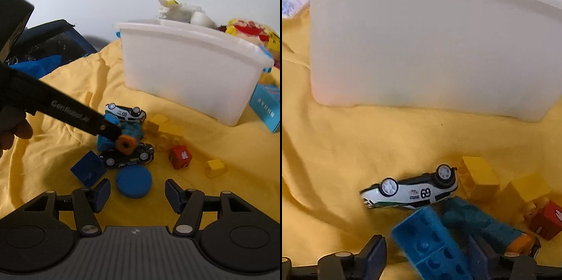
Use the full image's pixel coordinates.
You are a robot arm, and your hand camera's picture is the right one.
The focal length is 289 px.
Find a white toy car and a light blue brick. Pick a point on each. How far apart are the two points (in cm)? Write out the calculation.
White toy car: at (411, 190), depth ~ 17.2 cm
Light blue brick: at (433, 256), depth ~ 14.8 cm
Offset in the image plane ~ 3.6 cm
Depth offset = 17.2 - 14.8 = 2.4 cm
Straight-line distance = sqrt(offset in the image plane**2 + depth offset**2) = sqrt(3.6**2 + 2.4**2) = 4.3 cm
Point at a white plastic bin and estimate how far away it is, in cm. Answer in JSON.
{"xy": [445, 29], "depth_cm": 18.4}
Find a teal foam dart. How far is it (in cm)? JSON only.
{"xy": [484, 225], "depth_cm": 16.7}
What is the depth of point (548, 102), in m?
0.269
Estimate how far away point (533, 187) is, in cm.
19.0
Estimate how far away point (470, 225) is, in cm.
16.8
